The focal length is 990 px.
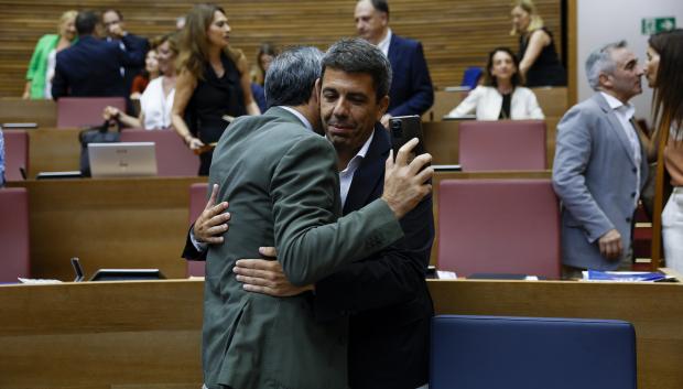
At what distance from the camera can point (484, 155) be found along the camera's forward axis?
5.07 meters

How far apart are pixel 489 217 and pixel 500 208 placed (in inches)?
2.0

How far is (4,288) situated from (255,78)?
19.6 feet

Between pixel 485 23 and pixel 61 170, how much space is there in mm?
4885

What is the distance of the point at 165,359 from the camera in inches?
97.7

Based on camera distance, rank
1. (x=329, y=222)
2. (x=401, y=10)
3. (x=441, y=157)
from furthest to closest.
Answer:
(x=401, y=10) → (x=441, y=157) → (x=329, y=222)

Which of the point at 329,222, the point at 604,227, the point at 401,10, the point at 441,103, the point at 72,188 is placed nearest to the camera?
the point at 329,222

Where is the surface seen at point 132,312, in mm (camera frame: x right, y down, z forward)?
(-521, 294, 2463)

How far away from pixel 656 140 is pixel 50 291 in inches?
86.1

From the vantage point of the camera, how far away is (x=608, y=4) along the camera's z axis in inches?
296

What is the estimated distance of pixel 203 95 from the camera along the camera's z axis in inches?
182

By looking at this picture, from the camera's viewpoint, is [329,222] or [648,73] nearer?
[329,222]

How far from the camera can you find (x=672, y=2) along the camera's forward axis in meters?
7.30

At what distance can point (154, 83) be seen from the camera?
625 centimetres

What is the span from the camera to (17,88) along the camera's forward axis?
994 centimetres

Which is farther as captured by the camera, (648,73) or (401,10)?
(401,10)

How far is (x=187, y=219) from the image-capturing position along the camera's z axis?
4.18 metres

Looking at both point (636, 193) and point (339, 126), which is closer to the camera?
point (339, 126)

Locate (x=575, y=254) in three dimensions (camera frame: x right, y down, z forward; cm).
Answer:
(84, 21, 353)

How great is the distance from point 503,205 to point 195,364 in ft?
5.02

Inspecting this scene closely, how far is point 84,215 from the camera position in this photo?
4.14 metres

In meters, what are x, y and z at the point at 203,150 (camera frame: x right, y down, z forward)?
(-0.63, -0.20, 4.50)

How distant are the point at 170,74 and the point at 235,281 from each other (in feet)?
15.5
